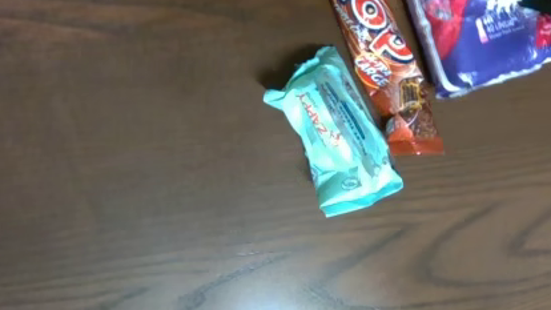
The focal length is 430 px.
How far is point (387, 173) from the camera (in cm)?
32.3
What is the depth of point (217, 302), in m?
0.34
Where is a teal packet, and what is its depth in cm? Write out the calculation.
Pixel: (356, 176)
Endpoints: (298, 70), (369, 205)
Span in the image = √((369 − 298)² + (205 − 70)²) = 153 px
Actual span ≈ 11.1 cm
Distance = focal length × actual span / span in the image = 430 × 11.1 / 153 = 31.2 cm
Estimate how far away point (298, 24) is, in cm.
33.5
